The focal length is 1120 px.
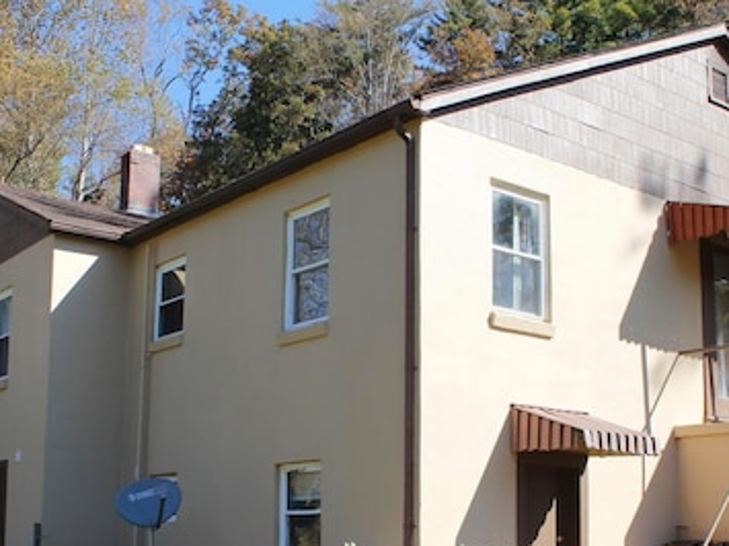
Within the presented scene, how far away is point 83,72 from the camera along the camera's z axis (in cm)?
3376

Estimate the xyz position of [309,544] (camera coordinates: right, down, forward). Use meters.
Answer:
(-0.61, 2.98, 12.14)

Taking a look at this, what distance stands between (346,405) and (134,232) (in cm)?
536

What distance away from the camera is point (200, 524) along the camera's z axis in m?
13.7

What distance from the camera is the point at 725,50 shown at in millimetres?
15830

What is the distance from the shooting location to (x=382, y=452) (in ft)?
36.9

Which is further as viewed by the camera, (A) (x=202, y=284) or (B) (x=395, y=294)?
(A) (x=202, y=284)

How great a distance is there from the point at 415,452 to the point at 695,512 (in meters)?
4.15

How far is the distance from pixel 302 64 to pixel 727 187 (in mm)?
22570

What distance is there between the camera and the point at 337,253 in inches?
488

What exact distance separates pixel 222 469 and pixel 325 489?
2127mm

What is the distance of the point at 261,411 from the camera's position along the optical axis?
13.0 m

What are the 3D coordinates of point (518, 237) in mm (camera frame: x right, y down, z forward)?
(1713, -395, 12555)

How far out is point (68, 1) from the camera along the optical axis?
33947mm

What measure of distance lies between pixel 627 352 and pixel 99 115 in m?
24.5

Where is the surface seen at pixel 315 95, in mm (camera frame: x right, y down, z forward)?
(-1568, -5615, 35972)

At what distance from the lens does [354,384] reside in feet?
38.7

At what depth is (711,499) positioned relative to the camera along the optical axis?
506 inches

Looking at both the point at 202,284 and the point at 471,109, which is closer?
the point at 471,109

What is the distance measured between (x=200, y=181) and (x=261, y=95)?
3.42m

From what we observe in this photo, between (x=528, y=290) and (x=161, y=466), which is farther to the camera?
(x=161, y=466)
